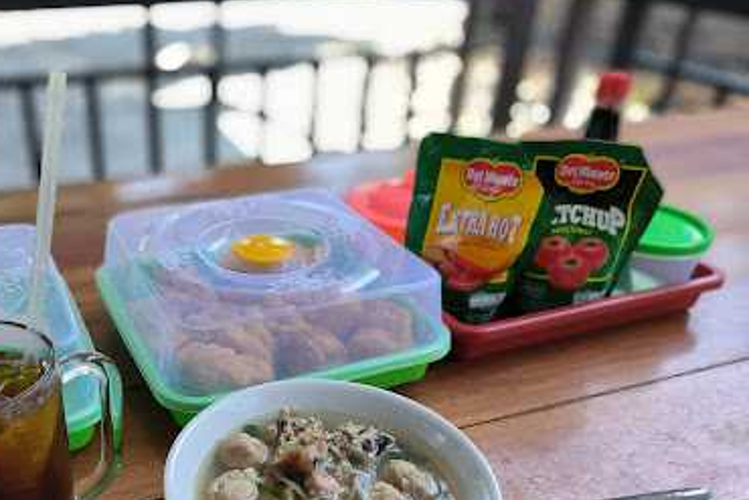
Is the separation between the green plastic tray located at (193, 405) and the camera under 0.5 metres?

no

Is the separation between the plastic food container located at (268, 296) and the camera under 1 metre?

yes

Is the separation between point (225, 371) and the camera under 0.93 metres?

yes

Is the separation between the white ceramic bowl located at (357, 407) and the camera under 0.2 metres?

no

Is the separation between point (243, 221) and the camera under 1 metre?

yes

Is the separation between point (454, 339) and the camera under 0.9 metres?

yes

